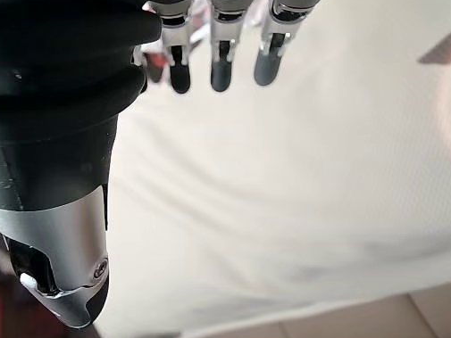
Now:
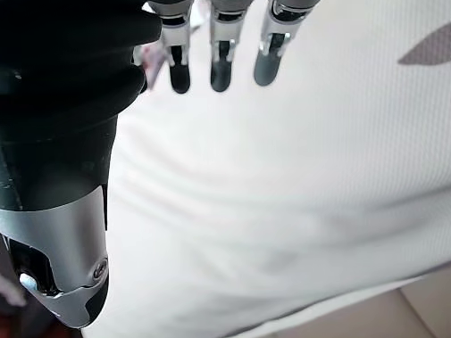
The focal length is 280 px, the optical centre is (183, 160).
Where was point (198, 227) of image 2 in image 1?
[223, 236]
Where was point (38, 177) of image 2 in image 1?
on the gripper
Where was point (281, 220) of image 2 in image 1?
[314, 239]
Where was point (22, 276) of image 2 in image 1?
on the gripper
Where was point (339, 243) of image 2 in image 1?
[367, 260]
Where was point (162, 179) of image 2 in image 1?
[182, 183]
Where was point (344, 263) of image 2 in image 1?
[365, 275]
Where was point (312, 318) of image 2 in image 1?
[319, 312]
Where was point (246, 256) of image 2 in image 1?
[272, 266]
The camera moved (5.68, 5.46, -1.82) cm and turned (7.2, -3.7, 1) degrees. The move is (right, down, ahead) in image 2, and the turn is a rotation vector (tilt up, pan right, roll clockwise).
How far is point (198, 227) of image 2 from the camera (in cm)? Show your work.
In image 1: (223, 236)
Lens distortion: small
With the camera's turn undone = (223, 236) rotated by (-7.2, 3.7, -1) degrees = (246, 276)
Parallax in y = 276 − 227 = 49 px
Pixels from centre = 276 − 160 = 116 px
Depth = (focal length × move down − pixels from centre × move ahead) ÷ parallax = (280 × 5.46 − 116 × (-1.82)) ÷ 49 = (1528.8 − (-211.12)) ÷ 49 = 1739.92 ÷ 49 = 35.5 cm
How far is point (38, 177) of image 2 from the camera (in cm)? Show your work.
In image 1: it moves with the camera, so can't triangulate
Depth ≈ 6.1 cm
